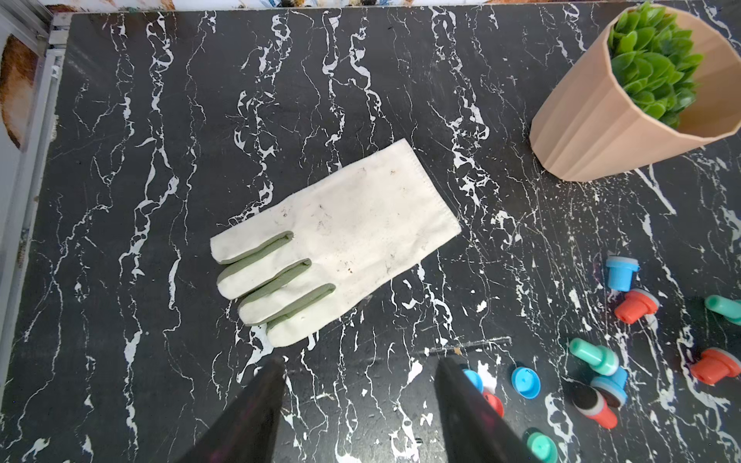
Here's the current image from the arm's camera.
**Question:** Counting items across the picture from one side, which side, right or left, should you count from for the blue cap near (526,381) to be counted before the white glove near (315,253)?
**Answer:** right

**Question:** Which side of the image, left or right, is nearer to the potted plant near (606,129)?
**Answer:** right

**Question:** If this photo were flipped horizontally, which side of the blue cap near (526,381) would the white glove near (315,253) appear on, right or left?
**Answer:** right

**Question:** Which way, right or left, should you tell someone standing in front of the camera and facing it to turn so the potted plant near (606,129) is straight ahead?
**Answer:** left

